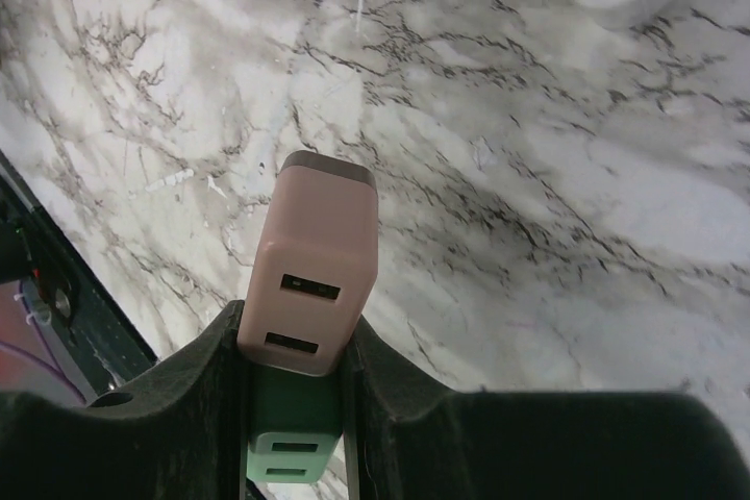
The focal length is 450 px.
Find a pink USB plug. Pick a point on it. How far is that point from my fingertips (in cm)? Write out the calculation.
Where the fingertips would meet: pixel (297, 310), depth: about 14.9 cm
Pink USB plug: pixel (315, 273), depth: about 9.6 cm
Forward = object depth - fingertip depth = 9.6 - 14.9 = -5.3 cm
Right of the fingertips: about 0.6 cm
Down from the fingertips: about -1.5 cm
Straight-line distance = sqrt(forward^2 + right^2 + down^2) = sqrt((-5.3)^2 + 0.6^2 + (-1.5)^2) = 5.5 cm
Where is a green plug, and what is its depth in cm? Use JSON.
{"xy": [296, 400], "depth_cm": 11.5}
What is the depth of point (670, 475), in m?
0.030
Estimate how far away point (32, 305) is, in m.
0.543
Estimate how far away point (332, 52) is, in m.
0.194
